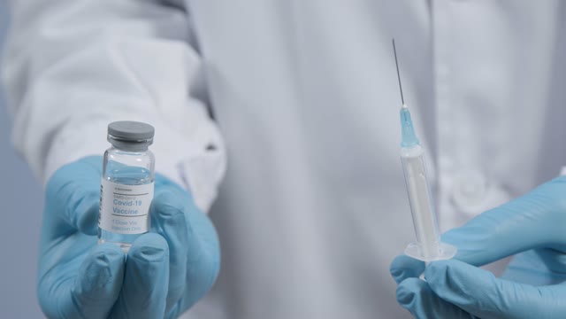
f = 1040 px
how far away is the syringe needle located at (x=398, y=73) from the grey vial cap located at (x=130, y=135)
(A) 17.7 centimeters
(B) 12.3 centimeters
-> (B) 12.3 centimeters
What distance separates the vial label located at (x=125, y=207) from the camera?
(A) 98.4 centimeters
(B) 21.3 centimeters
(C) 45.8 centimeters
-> (C) 45.8 centimeters
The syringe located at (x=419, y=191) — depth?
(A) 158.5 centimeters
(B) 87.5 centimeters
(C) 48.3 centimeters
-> (C) 48.3 centimeters
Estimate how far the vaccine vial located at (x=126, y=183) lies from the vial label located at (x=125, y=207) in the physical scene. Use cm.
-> 1.1 centimeters
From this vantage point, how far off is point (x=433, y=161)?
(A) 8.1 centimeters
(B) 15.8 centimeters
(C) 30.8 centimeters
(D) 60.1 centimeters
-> (D) 60.1 centimeters
